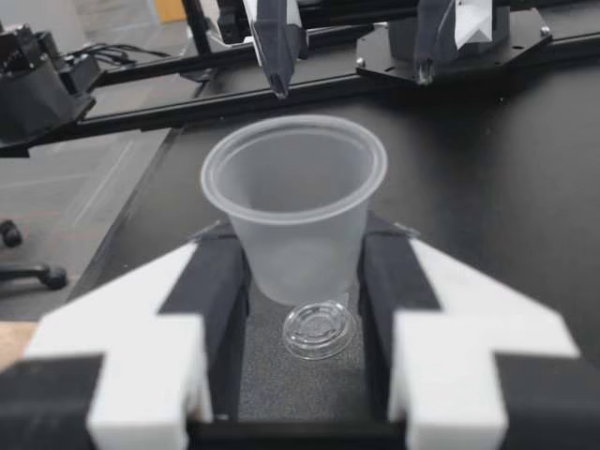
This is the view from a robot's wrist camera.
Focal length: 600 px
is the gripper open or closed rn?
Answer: Partly open, around a cup
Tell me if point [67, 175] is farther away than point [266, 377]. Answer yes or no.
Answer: Yes.
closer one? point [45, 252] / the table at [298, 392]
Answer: The table at [298, 392].
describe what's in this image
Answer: A wrist camera view of black and white gripper fingers around a translucent plastic cup, with a small clear lid below it on a dark surface and other robot hardware in the background.
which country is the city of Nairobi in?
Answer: Kenya
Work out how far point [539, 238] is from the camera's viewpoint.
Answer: 399 mm.
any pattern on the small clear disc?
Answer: Yes, it has raised concentric rings.
